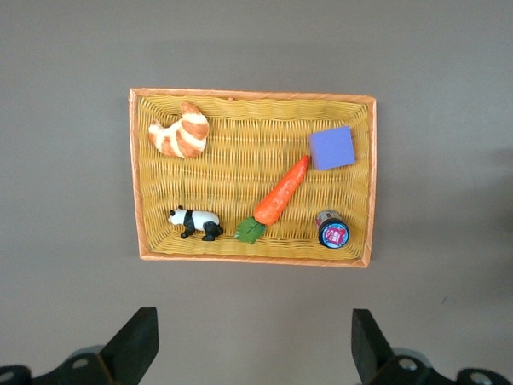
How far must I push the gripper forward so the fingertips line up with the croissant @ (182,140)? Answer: 39.2 cm
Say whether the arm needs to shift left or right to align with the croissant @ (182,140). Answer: left
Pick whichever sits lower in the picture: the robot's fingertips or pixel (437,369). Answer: pixel (437,369)
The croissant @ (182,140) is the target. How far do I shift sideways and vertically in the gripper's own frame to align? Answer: 14.3 cm to the left, 13.3 cm up
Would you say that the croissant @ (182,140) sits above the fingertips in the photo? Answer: yes
